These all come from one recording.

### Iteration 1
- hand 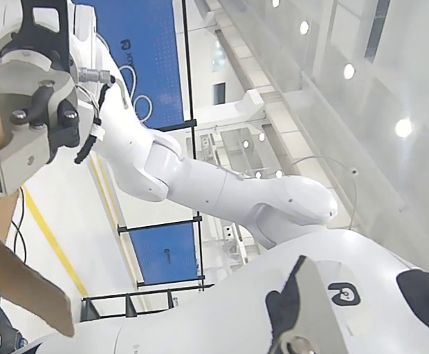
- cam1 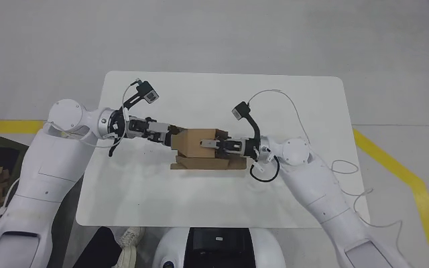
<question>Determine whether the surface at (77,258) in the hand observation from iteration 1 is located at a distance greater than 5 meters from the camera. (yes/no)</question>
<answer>no</answer>
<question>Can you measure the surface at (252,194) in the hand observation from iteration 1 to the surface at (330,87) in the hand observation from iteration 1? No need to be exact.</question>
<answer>I get 5.5 meters.</answer>

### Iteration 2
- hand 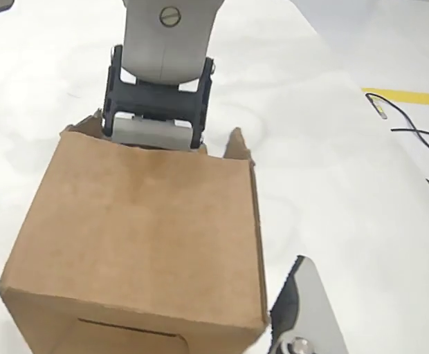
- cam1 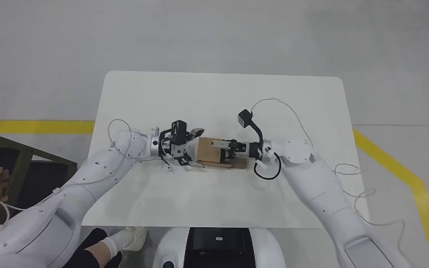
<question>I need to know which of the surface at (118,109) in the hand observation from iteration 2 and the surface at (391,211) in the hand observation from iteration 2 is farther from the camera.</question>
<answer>It would be the surface at (391,211) in the hand observation from iteration 2.</answer>
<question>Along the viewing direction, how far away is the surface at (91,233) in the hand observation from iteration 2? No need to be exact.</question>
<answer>The surface at (91,233) in the hand observation from iteration 2 sits about 0.1 meters away.</answer>
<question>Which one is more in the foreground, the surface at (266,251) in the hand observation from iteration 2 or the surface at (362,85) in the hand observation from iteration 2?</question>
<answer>The surface at (266,251) in the hand observation from iteration 2 is closest.</answer>
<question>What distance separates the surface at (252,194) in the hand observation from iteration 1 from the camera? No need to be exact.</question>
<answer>Close to 0.6 meters.</answer>
